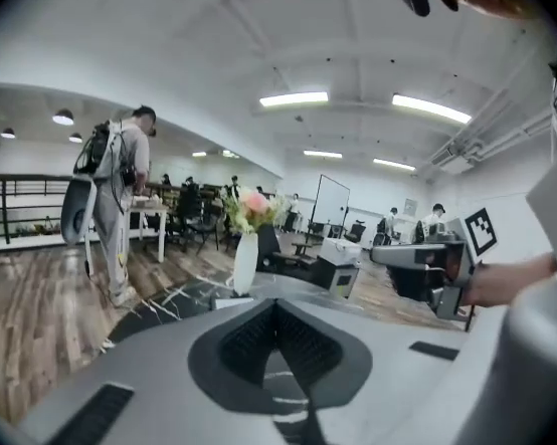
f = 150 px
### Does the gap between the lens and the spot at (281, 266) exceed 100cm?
Yes

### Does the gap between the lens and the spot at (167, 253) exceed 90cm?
Yes

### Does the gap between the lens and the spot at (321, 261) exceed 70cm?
Yes

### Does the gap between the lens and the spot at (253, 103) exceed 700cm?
No

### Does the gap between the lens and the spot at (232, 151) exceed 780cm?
No

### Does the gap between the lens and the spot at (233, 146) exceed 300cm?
Yes

